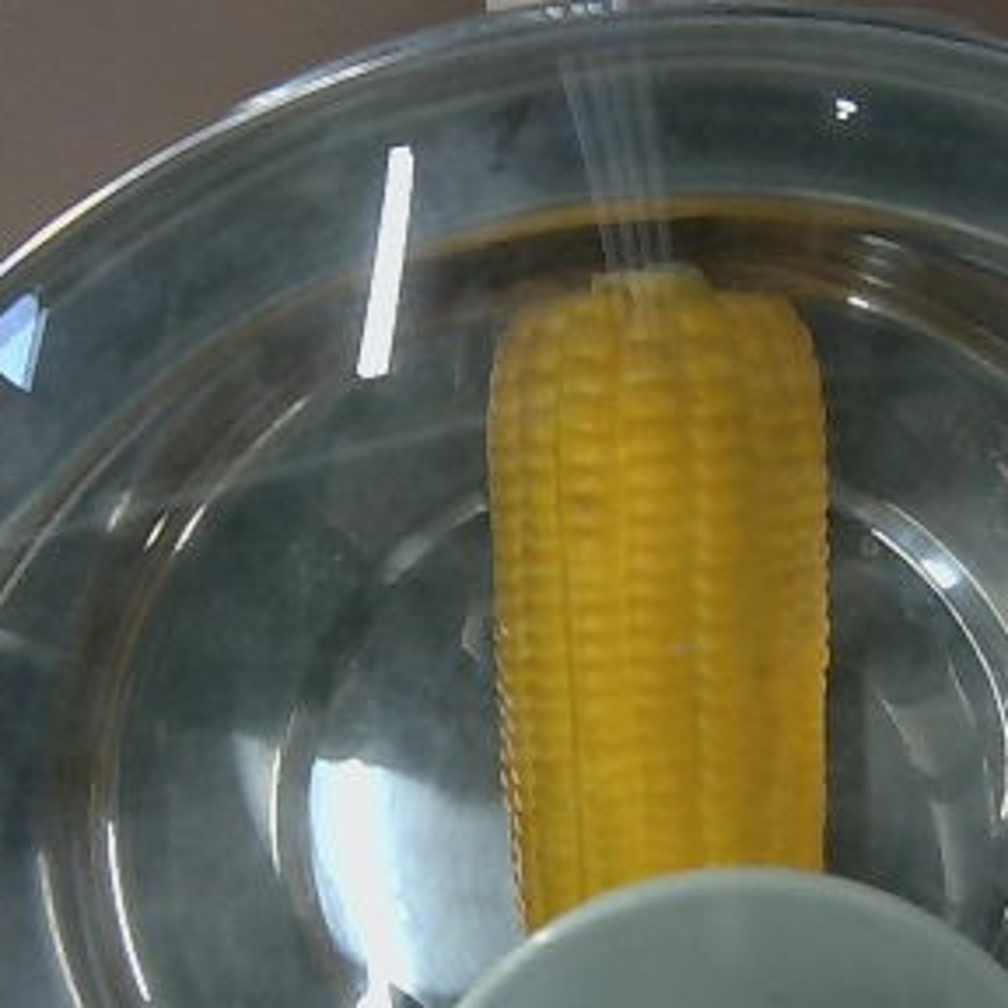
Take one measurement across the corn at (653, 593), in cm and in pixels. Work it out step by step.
True size ~ 4.8 cm
Endpoints: (498, 600), (827, 587)
Size in pixels = sqrt((827 - 498)**2 + (600 - 587)**2) = 329 px
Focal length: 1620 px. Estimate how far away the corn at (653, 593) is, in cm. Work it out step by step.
Depth = focal length * true size / size in pixels = 1620 * 4.8 / 329 = 23.6 cm
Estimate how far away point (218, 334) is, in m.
0.205
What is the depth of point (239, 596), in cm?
25.8
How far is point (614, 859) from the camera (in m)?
0.233
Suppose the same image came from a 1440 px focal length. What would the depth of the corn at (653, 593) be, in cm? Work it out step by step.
Depth = focal length * true size / size in pixels = 1440 * 4.8 / 329 = 21.0 cm
